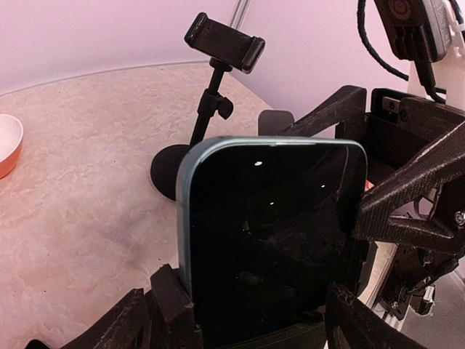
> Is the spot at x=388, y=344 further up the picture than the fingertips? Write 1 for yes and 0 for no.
0
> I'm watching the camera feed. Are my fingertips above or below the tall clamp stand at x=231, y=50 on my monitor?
below
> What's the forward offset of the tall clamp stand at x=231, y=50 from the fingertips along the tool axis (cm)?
19.8 cm
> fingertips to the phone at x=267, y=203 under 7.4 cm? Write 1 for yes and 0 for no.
1
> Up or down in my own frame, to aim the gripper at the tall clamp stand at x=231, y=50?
up
